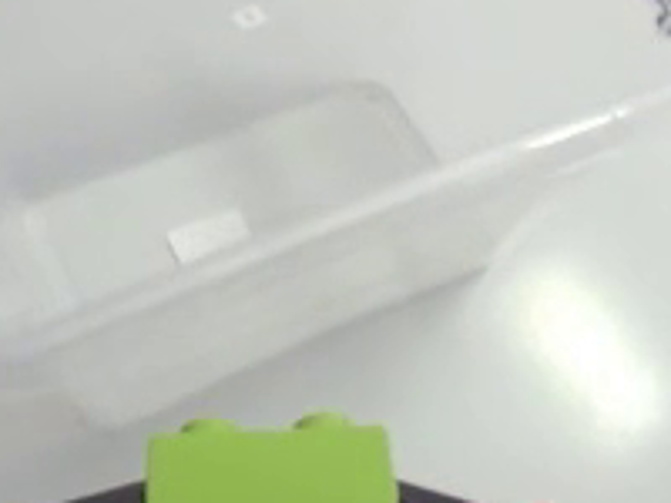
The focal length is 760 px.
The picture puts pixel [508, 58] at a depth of 37 centimetres.
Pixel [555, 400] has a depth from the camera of 38 centimetres.
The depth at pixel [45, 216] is 38 centimetres.
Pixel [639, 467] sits 36 centimetres from the camera.
